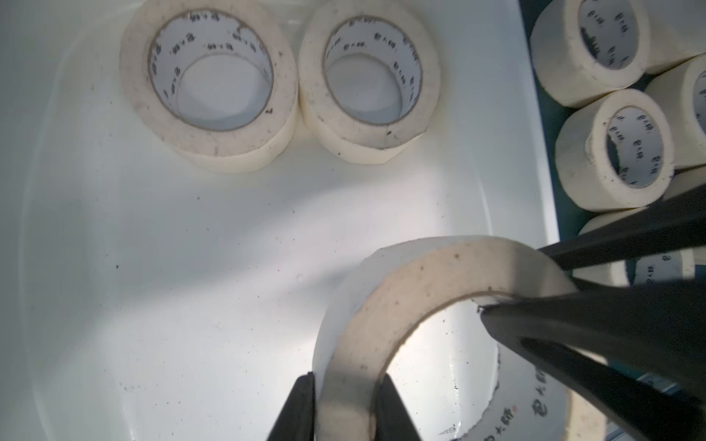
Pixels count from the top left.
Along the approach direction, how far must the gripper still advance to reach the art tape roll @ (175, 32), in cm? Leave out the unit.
15.1

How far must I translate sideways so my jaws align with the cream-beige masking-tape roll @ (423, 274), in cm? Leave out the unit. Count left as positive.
-2.1

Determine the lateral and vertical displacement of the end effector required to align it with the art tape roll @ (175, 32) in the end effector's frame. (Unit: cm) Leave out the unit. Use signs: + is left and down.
(+12.3, -12.6)

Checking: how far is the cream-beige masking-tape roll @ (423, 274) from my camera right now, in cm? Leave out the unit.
7.3

